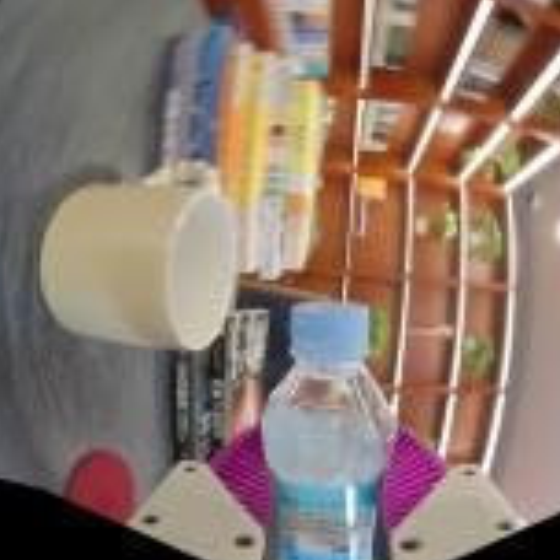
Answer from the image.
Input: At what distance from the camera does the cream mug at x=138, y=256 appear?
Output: From the viewpoint of this photo, the cream mug at x=138, y=256 is 4.7 in away.
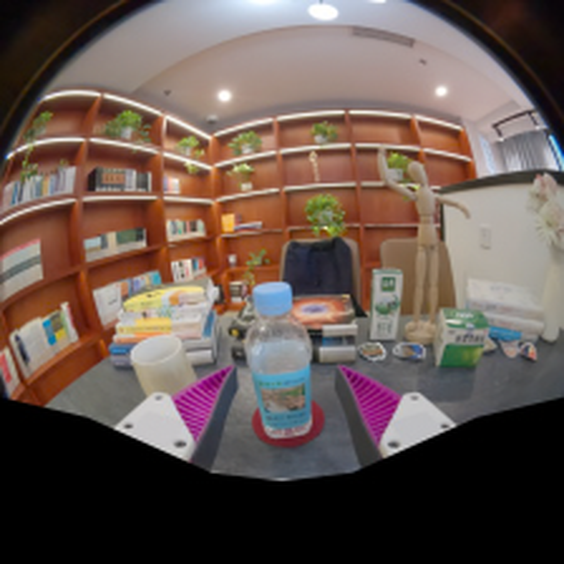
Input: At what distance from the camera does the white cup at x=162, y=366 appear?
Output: From the viewpoint of this photo, the white cup at x=162, y=366 is 8.5 in away.
